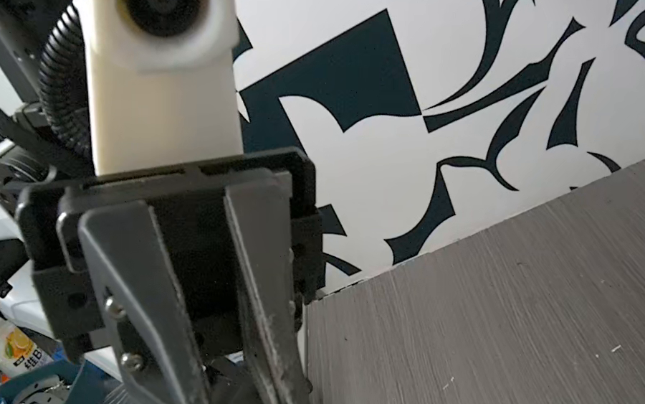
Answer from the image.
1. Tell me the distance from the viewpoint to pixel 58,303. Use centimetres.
Approximately 15.9 centimetres
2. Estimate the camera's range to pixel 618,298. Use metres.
Approximately 0.488 metres
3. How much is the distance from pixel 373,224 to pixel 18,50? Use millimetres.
Approximately 592 millimetres
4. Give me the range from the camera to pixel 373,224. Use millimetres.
Approximately 751 millimetres
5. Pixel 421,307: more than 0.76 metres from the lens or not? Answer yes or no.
No
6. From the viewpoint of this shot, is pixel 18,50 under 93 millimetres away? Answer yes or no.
No
